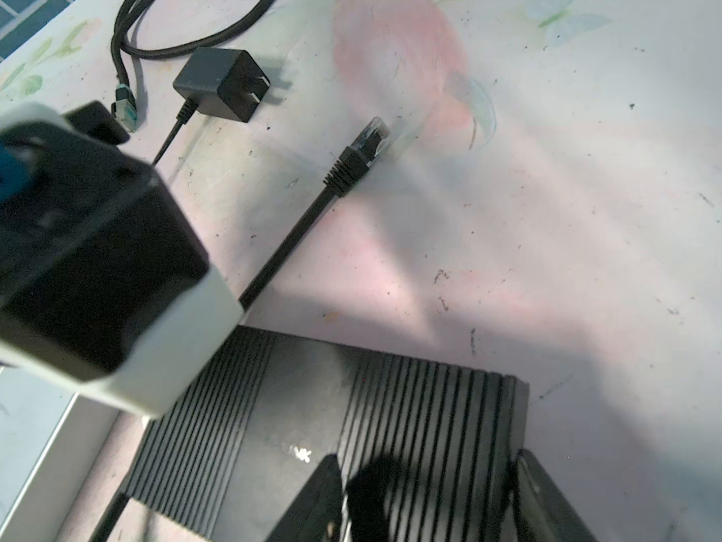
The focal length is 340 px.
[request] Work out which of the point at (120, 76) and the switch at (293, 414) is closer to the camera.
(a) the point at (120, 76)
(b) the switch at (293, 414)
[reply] b
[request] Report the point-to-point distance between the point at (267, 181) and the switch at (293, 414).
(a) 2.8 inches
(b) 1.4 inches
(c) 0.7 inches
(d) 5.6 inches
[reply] d
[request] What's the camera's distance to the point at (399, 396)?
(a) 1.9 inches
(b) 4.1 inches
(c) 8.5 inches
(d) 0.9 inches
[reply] b
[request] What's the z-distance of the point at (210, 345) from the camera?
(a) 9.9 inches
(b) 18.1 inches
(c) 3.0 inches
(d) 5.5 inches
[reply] c
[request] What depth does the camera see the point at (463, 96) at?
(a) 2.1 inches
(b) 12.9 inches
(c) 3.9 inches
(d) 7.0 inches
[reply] d
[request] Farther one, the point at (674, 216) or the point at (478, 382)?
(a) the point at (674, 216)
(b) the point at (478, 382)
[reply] a
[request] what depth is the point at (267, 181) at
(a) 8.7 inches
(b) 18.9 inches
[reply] a
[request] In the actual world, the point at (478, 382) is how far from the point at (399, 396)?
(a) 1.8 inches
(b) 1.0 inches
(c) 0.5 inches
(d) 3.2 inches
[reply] b
